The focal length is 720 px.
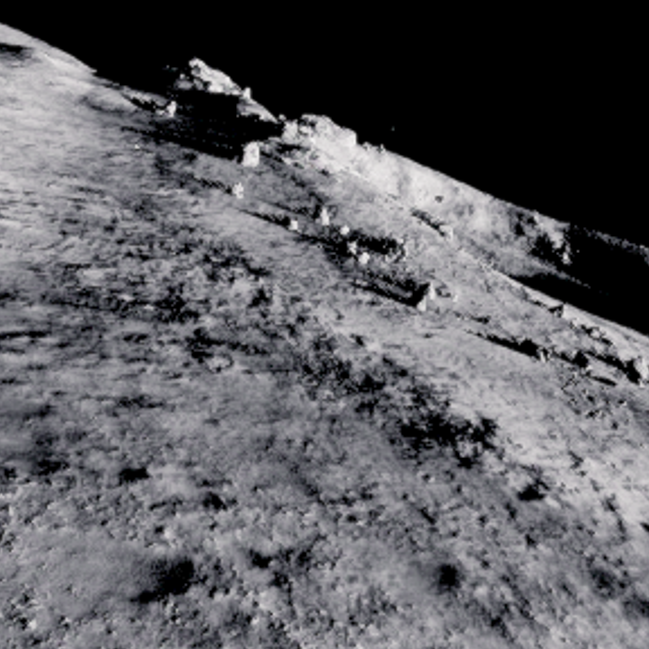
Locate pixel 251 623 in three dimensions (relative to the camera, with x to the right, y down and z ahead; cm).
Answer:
(-68, 260, 676)

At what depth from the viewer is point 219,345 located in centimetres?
2038

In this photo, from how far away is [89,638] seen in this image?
18.3 ft

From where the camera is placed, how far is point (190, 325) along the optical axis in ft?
71.6

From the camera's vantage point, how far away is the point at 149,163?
66364 mm

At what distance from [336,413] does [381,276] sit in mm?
38767

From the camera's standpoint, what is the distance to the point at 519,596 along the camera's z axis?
10189 millimetres

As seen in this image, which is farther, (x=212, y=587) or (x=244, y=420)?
(x=244, y=420)

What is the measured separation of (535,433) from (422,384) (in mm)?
3965

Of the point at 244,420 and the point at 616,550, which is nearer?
the point at 244,420

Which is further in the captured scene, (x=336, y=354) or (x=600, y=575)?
(x=336, y=354)

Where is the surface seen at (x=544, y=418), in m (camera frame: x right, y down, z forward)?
(8.12, 3.31, 28.14)

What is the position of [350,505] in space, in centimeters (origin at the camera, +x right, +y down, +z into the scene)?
(34, 259, 1106)

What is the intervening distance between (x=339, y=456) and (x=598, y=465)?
42.0 ft

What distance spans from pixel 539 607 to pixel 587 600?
5.14 ft

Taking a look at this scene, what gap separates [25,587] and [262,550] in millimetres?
3008

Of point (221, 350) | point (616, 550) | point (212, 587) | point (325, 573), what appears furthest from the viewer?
point (221, 350)

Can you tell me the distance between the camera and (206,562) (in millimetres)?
7550

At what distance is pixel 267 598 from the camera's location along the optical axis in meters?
7.34

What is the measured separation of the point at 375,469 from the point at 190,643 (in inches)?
308

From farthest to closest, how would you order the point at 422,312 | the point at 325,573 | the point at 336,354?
the point at 422,312 → the point at 336,354 → the point at 325,573

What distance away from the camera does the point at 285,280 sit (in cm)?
3775

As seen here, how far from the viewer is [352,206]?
79097 mm
